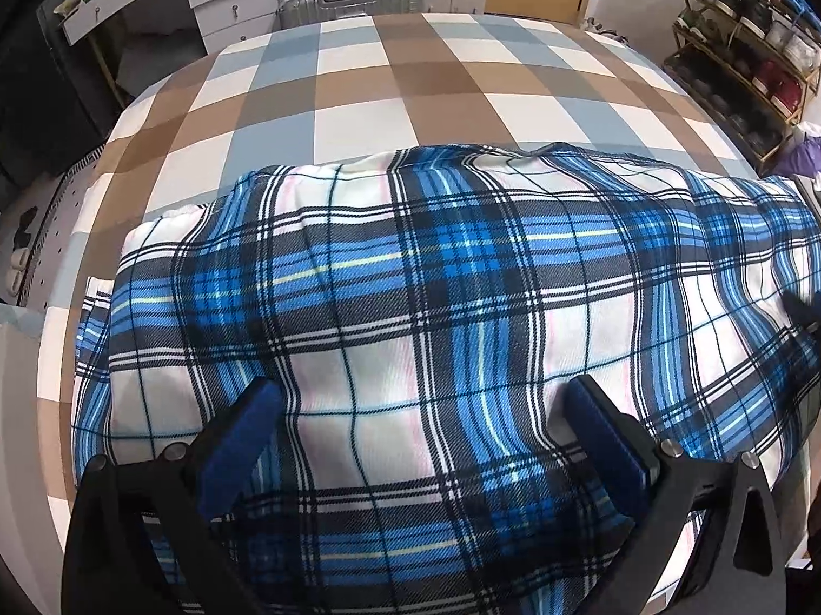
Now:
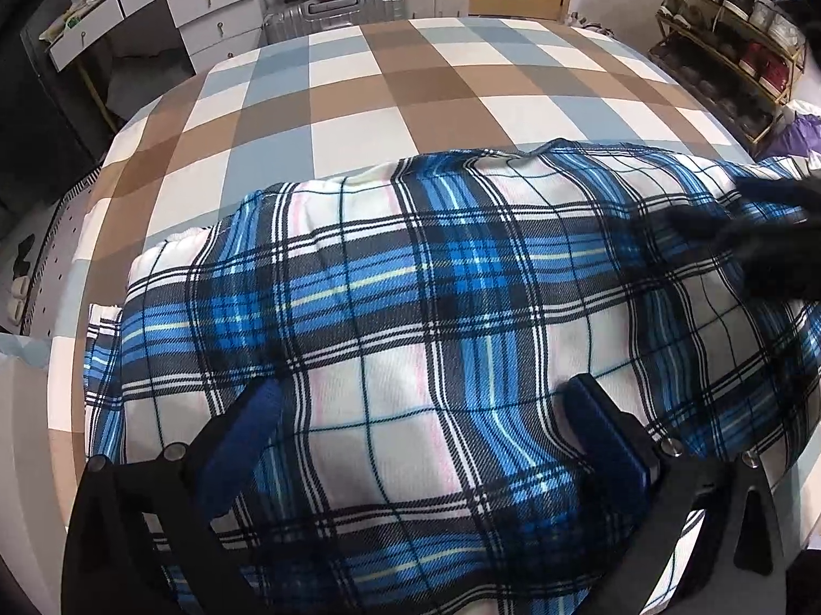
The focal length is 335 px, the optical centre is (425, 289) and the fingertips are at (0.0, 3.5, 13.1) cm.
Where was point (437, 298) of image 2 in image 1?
[425, 284]
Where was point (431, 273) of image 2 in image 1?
[418, 258]
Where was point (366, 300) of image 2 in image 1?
[349, 283]
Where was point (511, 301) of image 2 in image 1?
[505, 290]
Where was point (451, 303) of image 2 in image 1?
[441, 289]
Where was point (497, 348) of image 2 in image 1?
[489, 333]
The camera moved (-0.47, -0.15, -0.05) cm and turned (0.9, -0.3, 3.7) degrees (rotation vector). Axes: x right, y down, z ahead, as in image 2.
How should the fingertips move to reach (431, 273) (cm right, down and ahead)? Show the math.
In image 1: (418, 258)
Lens distortion: small
Without the rotation = (418, 258) rotated by (-0.9, 0.3, -3.7) degrees = (418, 264)
Disparity in x = 418 - 431 = -13 px
Pixels from centre = 418 - 425 = -7 px
Depth = (focal length × move right - pixels from centre × move ahead) / disparity = (335 × (-0.47) - (-7) × (-0.05)) / (-13) = (-157.45 - 0.35) / (-13) = -157.8 / (-13) = 12.1 cm
Right of the camera = (x - centre x) × depth / focal length = (431 - 425) × 12.1 / 335 = 0.2 cm
Down from the camera = (y - centre y) × depth / focal length = (273 - 289) × 12.1 / 335 = -0.6 cm
Offset = (right, down, depth) - fingertips = (0.2, -0.6, 12.1) - (0.0, 3.5, 13.1) = (0.2, -4.1, -1.0) cm
Between the fingers? no
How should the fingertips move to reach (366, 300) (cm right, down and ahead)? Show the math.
In image 1: (349, 283)
Lens distortion: too large to triangulate
Depth ≈ 11.2 cm
Right of the camera = (x - centre x) × depth / focal length = (366 - 425) × 11.2 / 335 = -2.0 cm
Down from the camera = (y - centre y) × depth / focal length = (300 - 289) × 11.2 / 335 = 0.4 cm
Offset = (right, down, depth) - fingertips = (-2.0, 0.4, 11.2) - (0.0, 3.5, 13.1) = (-2.0, -3.1, -1.9) cm
Between the fingers? no
